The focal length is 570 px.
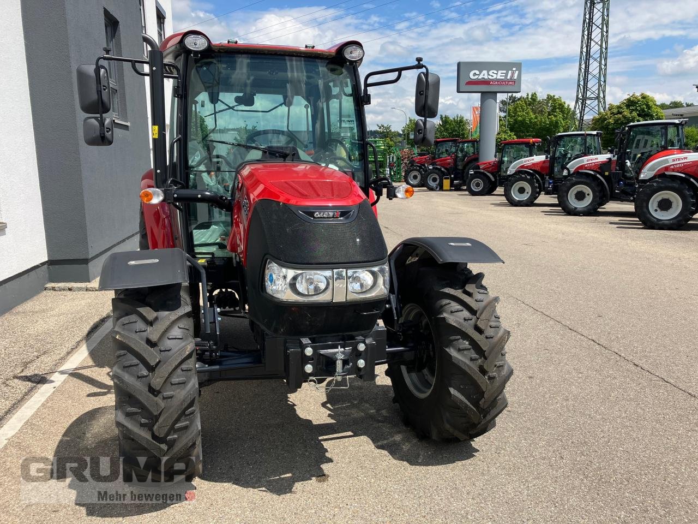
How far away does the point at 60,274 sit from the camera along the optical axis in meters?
7.52

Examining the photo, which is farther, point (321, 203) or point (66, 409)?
point (66, 409)

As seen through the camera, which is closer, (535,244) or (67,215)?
(67,215)

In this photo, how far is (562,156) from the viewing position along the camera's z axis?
64.0ft

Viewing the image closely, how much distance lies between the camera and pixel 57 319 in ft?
19.9

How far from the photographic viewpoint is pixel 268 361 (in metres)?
2.94

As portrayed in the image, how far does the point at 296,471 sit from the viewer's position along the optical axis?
3.18 meters

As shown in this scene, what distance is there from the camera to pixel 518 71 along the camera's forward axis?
106 feet

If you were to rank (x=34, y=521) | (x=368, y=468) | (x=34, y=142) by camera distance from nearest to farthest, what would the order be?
(x=34, y=521)
(x=368, y=468)
(x=34, y=142)

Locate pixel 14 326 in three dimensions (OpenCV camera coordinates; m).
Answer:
(-3.39, 0.65, 5.80)

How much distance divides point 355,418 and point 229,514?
49.0 inches

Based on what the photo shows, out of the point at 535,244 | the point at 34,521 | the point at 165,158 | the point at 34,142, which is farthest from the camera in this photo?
the point at 535,244

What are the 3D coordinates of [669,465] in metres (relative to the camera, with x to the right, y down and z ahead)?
(1.81, 1.15, 3.23)

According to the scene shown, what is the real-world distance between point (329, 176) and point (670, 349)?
12.3ft

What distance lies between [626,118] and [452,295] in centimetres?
3522

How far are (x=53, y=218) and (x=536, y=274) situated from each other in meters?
6.72

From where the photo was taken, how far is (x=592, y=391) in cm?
428

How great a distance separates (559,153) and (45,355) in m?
18.1

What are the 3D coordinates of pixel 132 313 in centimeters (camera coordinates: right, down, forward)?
(-107, 25, 282)

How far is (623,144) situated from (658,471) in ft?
46.8

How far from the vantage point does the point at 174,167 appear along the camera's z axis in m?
4.05

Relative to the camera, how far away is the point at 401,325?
3549 millimetres

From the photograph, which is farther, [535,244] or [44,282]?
[535,244]
